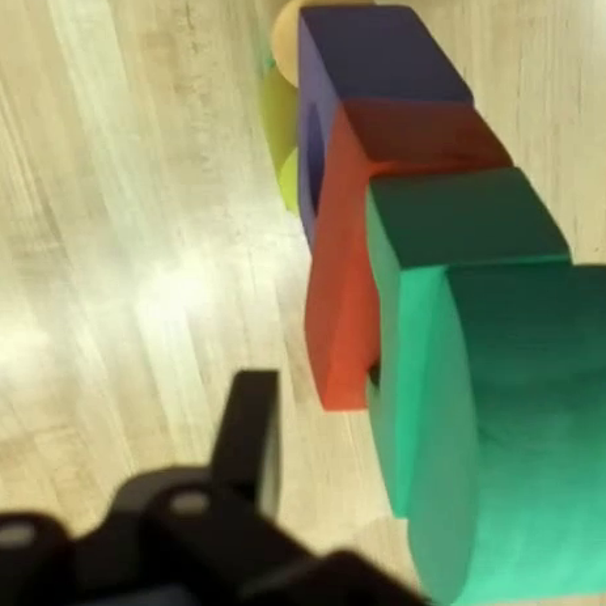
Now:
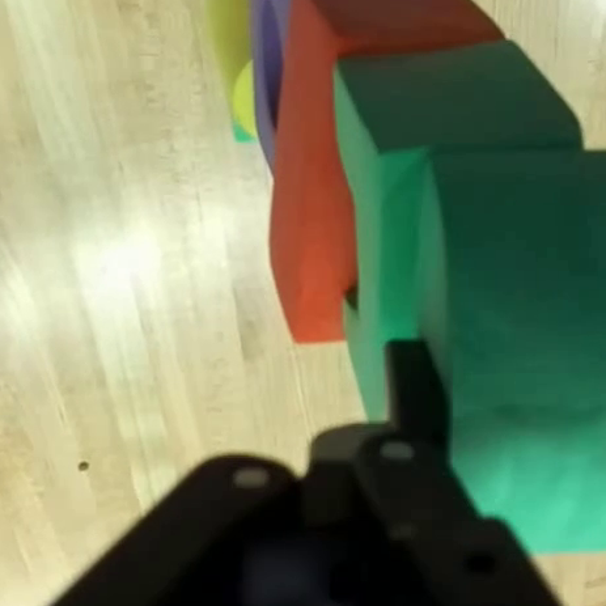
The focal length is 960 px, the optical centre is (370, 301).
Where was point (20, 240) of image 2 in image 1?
[88, 301]
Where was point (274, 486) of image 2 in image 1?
on the gripper
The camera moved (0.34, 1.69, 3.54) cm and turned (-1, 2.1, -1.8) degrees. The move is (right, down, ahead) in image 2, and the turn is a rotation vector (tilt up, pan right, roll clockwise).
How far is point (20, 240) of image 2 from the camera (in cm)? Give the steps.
In image 1: (88, 301)
Lens distortion: small
Without the rotation = (88, 301) rotated by (1, -2.1, 1.8) degrees = (50, 275)
Shift in y = 275 - 240 = 35 px
Pixels from centre = 275 - 301 = -26 px
Depth = (focal length · move down - pixels from centre · move ahead) / shift = (960 · 1.69 - (-26) · 3.54) / 35 = (1622.4 - (-92.04)) / 35 = 1714.44 / 35 = 49.0 cm
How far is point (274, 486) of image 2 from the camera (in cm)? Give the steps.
In image 1: it moves with the camera, so can't triangulate
Depth ≈ 11.6 cm
